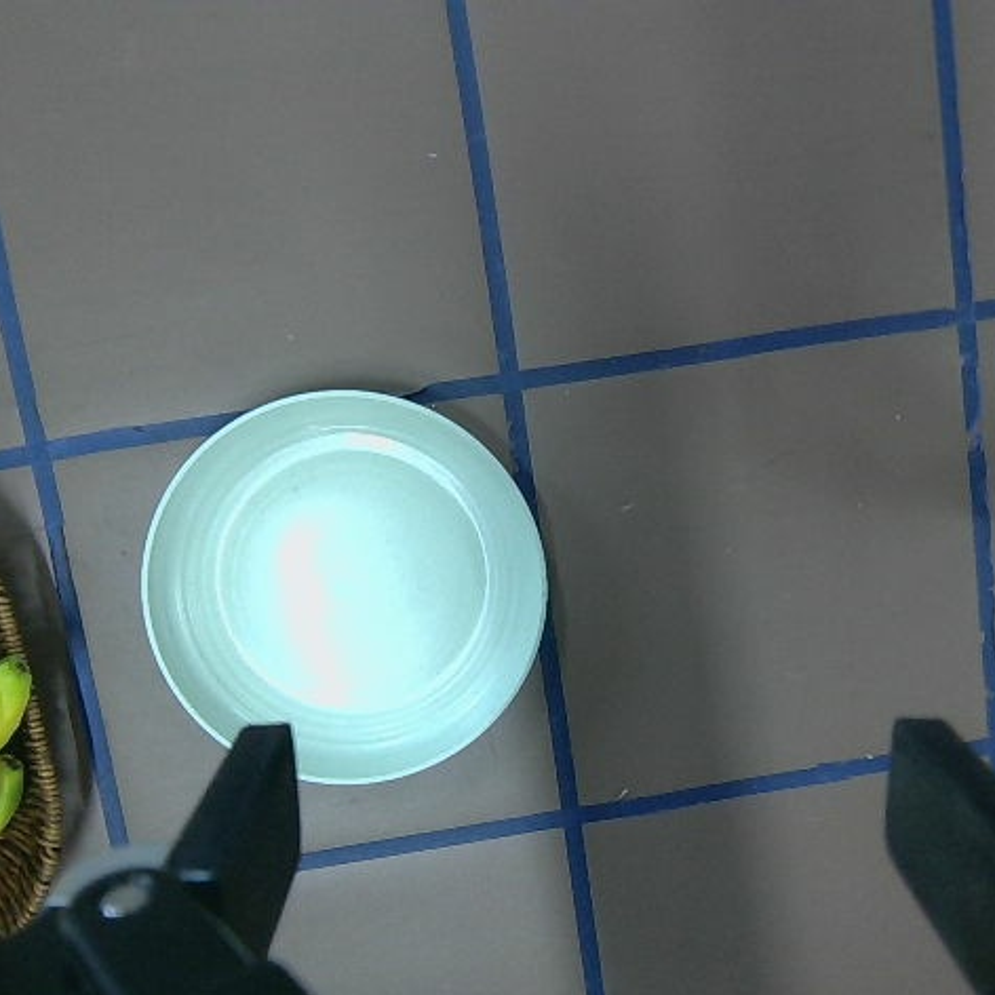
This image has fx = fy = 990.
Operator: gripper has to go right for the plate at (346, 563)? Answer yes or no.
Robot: No
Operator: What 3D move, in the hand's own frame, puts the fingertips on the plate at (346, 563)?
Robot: Left: 0.107 metres, then down: 0.063 metres, then forward: 0.332 metres
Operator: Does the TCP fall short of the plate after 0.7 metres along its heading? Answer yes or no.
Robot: No
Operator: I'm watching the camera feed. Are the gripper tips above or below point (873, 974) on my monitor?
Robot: Above
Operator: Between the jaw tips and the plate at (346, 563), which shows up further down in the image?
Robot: The jaw tips
